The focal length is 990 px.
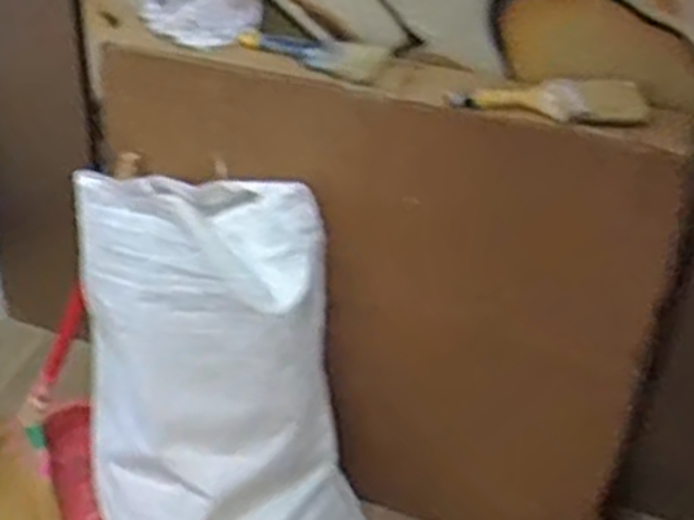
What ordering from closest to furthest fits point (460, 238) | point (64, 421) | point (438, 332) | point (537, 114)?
point (537, 114)
point (460, 238)
point (438, 332)
point (64, 421)

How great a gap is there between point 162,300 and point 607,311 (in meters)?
0.62

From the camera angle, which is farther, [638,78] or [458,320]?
[458,320]

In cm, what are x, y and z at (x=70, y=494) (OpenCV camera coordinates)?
(-47.4, 39.7, 172.6)

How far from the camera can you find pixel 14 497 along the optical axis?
5.545 feet

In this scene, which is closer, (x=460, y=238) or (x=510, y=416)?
(x=460, y=238)

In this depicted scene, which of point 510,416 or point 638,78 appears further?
point 510,416

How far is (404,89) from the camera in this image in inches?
53.86

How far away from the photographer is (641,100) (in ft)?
4.13

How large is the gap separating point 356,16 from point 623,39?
34.5 centimetres

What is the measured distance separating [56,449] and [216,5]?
90.5cm

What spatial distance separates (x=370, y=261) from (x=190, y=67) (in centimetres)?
42.9

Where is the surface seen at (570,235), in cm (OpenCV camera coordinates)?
(29.9, -3.7, 138.0)

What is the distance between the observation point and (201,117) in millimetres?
1495

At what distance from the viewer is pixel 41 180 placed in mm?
1765

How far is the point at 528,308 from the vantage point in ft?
5.04

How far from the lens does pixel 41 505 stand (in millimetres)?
1678

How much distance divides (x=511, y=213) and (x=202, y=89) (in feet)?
1.59

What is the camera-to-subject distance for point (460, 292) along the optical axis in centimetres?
157.7

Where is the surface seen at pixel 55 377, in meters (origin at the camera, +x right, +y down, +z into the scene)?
(-0.484, 0.193, 1.645)

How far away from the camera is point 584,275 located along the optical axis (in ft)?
4.67

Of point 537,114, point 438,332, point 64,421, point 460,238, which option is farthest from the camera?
point 64,421

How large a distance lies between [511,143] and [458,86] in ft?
0.39
